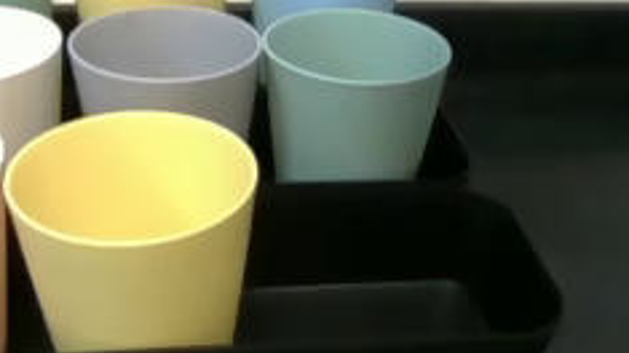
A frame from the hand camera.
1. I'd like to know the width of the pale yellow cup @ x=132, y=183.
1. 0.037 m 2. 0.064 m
2
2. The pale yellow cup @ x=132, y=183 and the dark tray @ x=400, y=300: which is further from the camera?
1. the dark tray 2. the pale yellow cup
1
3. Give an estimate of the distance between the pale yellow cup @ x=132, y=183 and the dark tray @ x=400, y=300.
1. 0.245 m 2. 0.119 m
2
